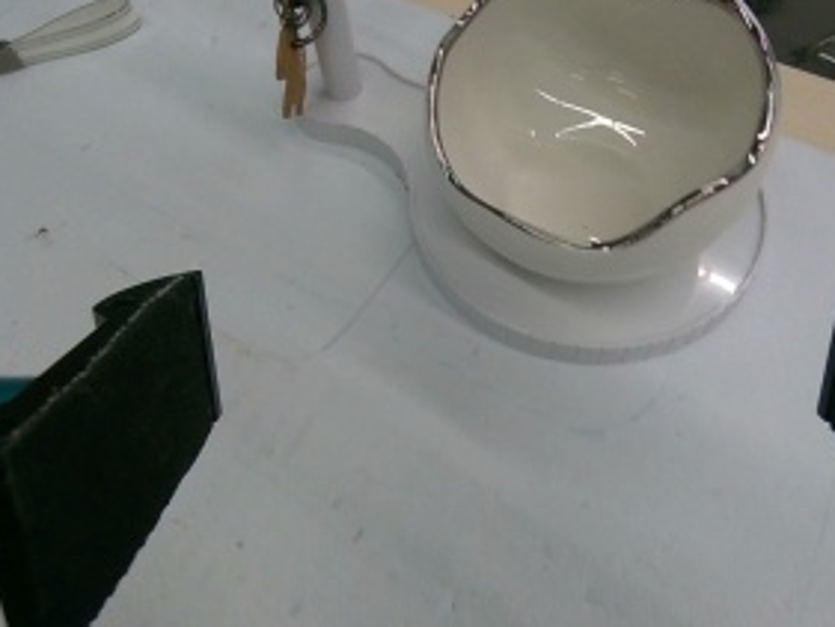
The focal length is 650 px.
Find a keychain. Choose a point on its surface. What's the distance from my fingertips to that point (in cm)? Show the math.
Where the fingertips would meet: pixel (499, 307), depth ≈ 11.2 cm
Keychain: pixel (298, 1), depth ≈ 28.4 cm
Ahead = object depth − fingertip depth = 28.4 − 11.2 = 17.2 cm
Right of the fingertips ≈ -7.5 cm
Down from the fingertips ≈ -12.5 cm
Straight-line distance = √(ahead² + right² + down²) = √(17.2² + (-7.5)² + (-12.5)²) = 22.5 cm
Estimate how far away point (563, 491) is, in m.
0.25
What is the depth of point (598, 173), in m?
0.30
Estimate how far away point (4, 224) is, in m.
0.32
